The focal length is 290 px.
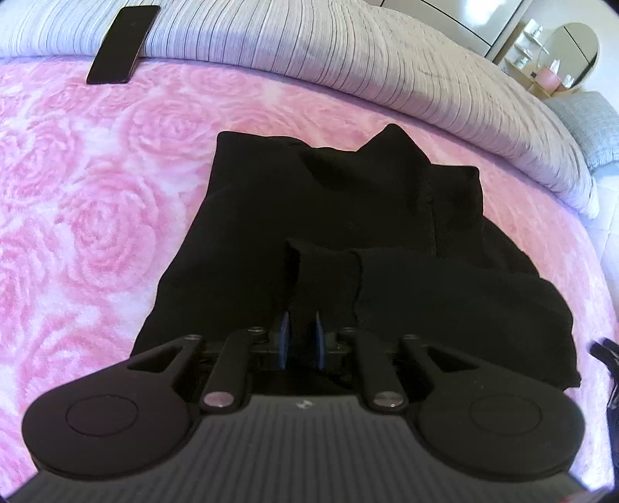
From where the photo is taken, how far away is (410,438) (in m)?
0.049

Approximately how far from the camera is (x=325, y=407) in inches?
2.40

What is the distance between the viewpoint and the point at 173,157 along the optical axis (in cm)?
22.5

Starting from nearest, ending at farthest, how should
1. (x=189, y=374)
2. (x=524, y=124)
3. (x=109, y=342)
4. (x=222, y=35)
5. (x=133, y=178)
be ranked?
(x=189, y=374) → (x=109, y=342) → (x=133, y=178) → (x=222, y=35) → (x=524, y=124)

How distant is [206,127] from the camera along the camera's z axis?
254 millimetres

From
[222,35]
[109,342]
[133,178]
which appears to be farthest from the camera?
[222,35]

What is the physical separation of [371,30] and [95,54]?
411 mm

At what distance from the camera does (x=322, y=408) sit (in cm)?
6.0

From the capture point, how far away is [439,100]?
36.2 centimetres

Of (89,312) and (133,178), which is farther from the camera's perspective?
(133,178)

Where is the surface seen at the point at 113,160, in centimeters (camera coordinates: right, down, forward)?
(-16.7, -8.6, 20.5)

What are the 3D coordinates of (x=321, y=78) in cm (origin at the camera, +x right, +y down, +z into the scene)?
(2.3, -24.3, 33.9)

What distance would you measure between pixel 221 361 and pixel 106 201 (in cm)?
18.3

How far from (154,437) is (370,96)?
0.430 metres

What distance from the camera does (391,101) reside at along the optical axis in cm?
36.4

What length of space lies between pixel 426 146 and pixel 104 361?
0.448 metres

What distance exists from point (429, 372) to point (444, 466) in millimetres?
33

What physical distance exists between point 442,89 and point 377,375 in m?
0.445

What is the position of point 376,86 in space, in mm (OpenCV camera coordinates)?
(100, -240, 345)

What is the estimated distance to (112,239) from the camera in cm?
17.5

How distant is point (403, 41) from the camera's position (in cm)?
33.3

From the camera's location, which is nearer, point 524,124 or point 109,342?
point 109,342

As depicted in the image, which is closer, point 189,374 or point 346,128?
point 189,374
